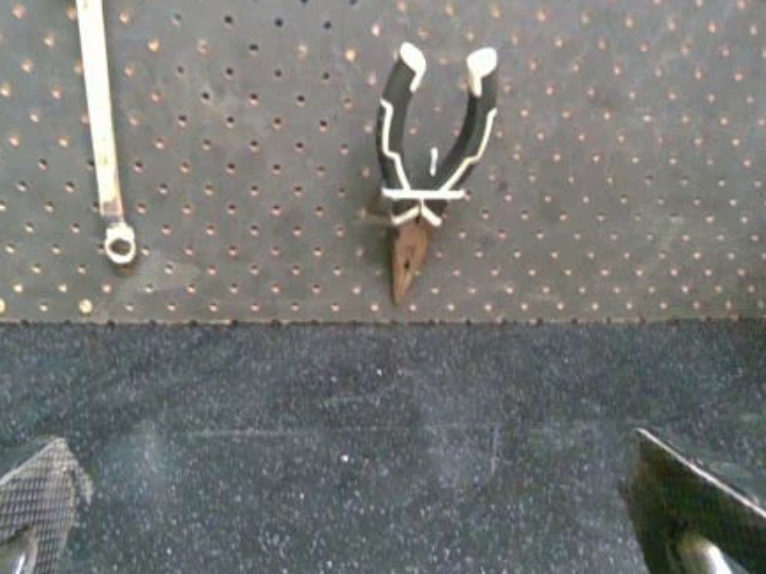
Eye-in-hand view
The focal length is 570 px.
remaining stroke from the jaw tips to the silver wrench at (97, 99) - 22.5 cm.
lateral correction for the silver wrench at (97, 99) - Left by 13.9 cm.
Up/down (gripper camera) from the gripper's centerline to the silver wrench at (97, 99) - Up.
